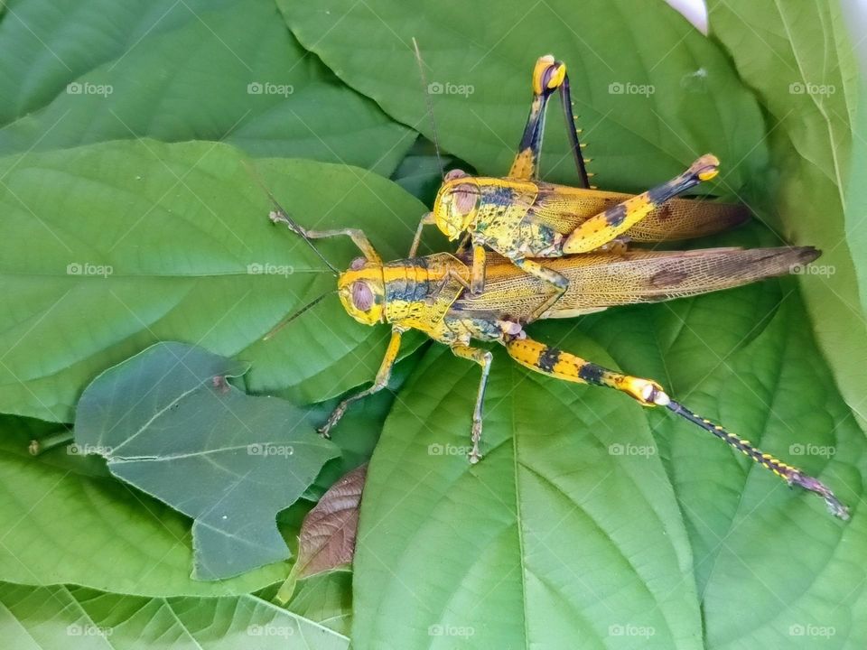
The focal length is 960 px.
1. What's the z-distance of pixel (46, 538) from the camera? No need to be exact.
5 inches
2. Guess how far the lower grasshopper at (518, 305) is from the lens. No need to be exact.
6 inches
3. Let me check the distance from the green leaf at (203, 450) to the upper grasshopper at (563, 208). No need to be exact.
3 inches
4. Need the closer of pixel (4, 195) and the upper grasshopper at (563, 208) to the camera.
pixel (4, 195)
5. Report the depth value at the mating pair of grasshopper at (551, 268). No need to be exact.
6 inches
